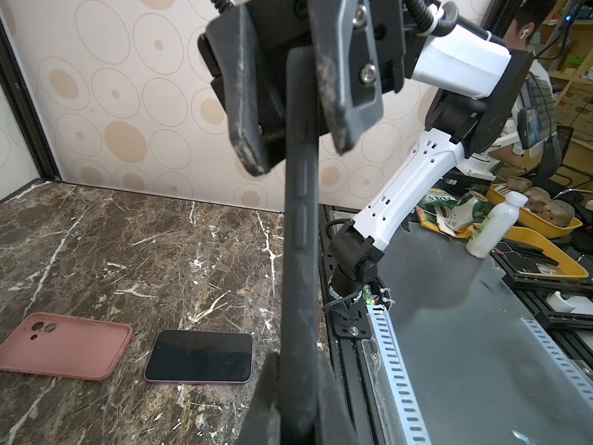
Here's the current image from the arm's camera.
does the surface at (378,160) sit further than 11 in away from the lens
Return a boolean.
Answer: true
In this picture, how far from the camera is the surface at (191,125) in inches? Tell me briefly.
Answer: Approximately 25.0 in.
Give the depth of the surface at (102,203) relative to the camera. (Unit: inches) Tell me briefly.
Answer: 23.5 in.
